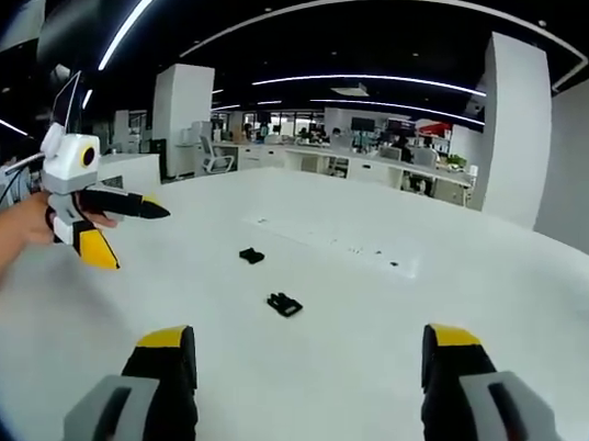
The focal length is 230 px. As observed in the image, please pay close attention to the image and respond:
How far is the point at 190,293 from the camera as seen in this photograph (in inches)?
8.33

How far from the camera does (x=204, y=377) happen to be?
125mm

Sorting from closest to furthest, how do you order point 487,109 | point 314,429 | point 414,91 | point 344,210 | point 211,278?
1. point 314,429
2. point 211,278
3. point 344,210
4. point 487,109
5. point 414,91

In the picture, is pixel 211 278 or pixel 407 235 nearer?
pixel 211 278

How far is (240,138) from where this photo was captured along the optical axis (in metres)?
3.65

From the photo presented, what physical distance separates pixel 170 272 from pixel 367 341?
0.22 m

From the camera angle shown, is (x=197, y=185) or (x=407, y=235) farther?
(x=197, y=185)

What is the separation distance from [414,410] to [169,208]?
51.8cm

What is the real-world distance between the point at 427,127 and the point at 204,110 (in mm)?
5386

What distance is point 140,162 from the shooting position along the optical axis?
5.464ft

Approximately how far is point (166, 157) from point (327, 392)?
506.5 centimetres

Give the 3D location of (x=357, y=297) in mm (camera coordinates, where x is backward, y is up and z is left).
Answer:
(-222, -79, -64)

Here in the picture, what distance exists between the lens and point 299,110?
15.902 ft

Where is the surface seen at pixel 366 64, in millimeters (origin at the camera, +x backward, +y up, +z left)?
(-3464, 2953, -1296)

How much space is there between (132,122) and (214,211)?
5.74 meters

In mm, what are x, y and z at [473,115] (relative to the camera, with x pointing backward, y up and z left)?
(-3946, 2634, -4272)

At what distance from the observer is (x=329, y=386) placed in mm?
127

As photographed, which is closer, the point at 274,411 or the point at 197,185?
the point at 274,411

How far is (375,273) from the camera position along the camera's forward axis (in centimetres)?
26.4

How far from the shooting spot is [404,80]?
12.025ft

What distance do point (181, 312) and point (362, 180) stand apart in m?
2.18

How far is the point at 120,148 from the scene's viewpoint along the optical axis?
4.11m

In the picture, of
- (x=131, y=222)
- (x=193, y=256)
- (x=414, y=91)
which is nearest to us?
(x=193, y=256)
